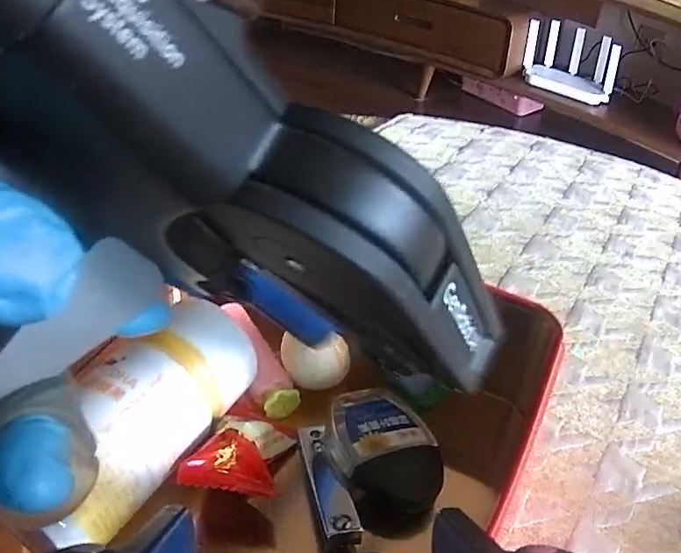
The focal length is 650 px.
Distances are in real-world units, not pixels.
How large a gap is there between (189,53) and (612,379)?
282 mm

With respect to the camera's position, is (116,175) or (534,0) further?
(534,0)

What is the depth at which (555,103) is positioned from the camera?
1.64 metres

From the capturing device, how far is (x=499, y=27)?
162.9 cm

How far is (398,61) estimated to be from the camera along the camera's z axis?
214.8 centimetres

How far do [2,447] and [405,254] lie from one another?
0.07 meters

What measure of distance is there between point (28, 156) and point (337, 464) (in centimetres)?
17.0

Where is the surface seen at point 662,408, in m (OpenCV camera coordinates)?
(0.158, 0.060, 0.288)

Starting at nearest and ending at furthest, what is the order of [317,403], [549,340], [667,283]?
[549,340]
[317,403]
[667,283]

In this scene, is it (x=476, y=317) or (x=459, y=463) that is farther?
(x=459, y=463)

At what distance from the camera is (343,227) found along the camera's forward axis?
96 millimetres

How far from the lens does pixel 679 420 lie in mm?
282

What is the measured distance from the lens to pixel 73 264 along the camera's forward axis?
88 mm

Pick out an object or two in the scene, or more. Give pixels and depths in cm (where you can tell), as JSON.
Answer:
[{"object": "red-rimmed copper tray", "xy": [532, 402]}, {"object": "garlic-like bulb", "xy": [315, 365]}, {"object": "nail clipper", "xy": [330, 488], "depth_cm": 22.1}, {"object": "white bottle", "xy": [154, 419], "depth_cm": 20.3}]

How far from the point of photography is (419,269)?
0.10 m

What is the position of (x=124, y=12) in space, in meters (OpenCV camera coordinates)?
(-0.025, -0.032, 0.070)

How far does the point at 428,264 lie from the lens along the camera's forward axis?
0.11 m

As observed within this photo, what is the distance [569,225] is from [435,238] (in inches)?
13.59
